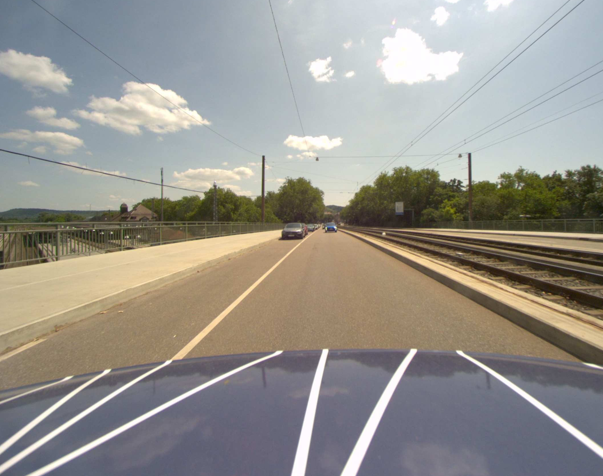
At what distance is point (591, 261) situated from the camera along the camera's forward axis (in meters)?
7.57

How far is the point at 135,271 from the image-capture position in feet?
26.8

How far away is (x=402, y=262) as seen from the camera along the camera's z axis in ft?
28.6

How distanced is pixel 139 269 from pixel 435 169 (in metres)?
62.5

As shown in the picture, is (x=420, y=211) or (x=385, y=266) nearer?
(x=385, y=266)

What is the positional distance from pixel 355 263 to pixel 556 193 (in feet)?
182

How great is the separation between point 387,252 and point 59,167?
12544 millimetres

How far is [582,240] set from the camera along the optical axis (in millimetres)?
15074

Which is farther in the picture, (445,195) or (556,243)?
(445,195)

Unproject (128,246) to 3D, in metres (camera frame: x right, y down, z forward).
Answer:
(-7.39, 0.31, 12.15)

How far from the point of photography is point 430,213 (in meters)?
51.4

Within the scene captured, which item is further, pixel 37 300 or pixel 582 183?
pixel 582 183

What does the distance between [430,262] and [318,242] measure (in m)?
11.0

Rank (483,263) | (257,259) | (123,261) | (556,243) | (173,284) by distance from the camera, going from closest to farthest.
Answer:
(173,284) < (483,263) < (123,261) < (257,259) < (556,243)

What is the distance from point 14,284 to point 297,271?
6.68 m

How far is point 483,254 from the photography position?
944 centimetres

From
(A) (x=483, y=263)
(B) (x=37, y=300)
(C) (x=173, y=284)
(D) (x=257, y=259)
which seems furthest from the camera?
(D) (x=257, y=259)

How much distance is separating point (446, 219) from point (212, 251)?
4652 centimetres

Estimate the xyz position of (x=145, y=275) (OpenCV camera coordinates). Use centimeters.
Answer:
(-420, 100, 768)

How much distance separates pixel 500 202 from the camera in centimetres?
4047

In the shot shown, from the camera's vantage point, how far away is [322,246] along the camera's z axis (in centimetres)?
1643

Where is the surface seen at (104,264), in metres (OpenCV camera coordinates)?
(-6.47, 0.83, 9.44)

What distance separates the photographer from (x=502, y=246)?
11.8 metres
